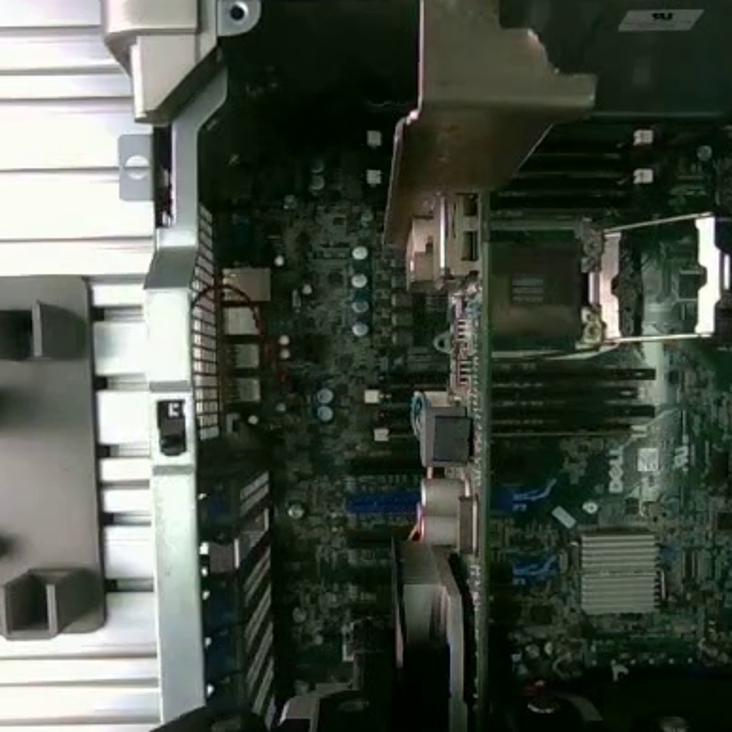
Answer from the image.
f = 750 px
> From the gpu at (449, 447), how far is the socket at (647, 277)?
12.2 inches
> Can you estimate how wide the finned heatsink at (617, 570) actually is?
1.6 inches
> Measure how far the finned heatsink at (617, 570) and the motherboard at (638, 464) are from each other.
2.4 inches
